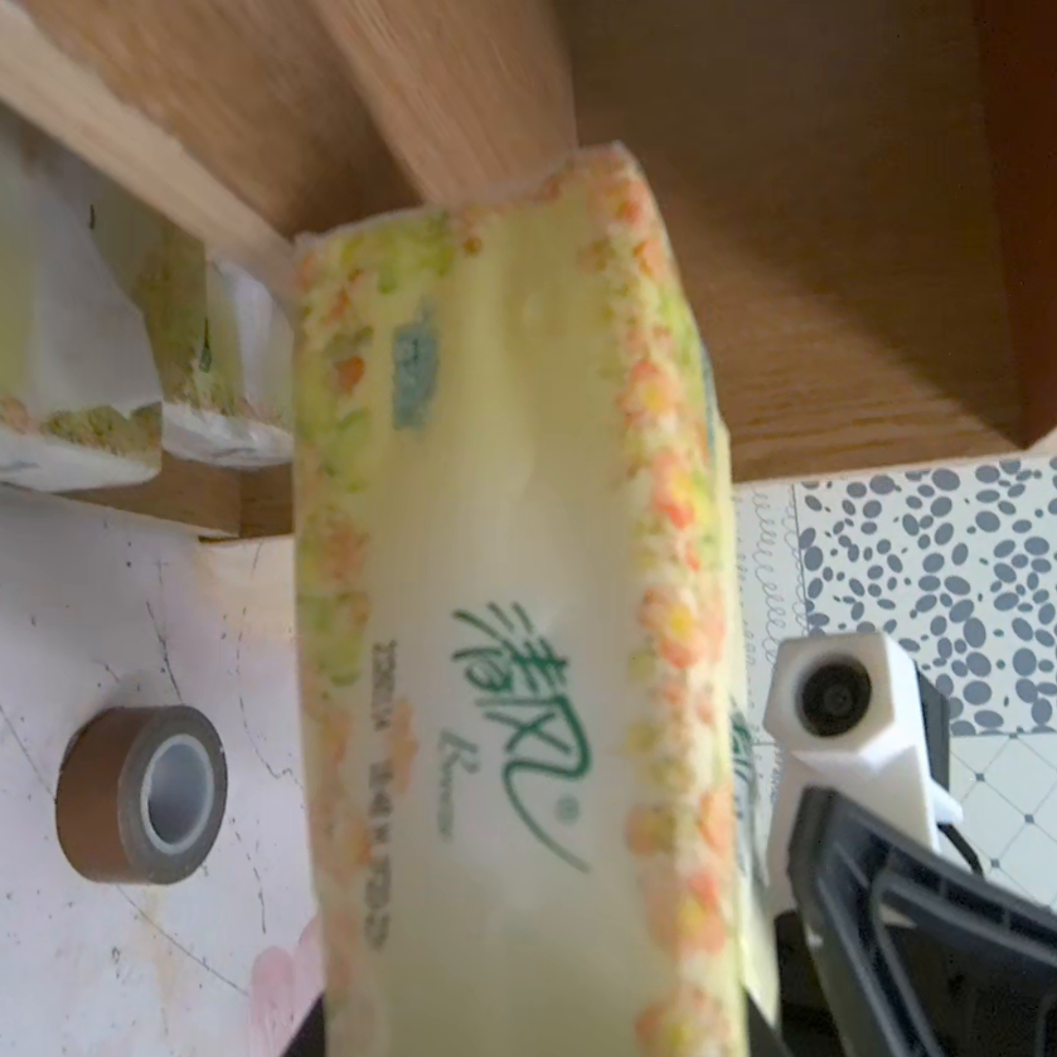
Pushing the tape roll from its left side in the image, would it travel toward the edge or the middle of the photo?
The middle

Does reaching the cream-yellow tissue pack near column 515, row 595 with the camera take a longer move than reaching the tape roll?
No

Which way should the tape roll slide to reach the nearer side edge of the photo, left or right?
Left

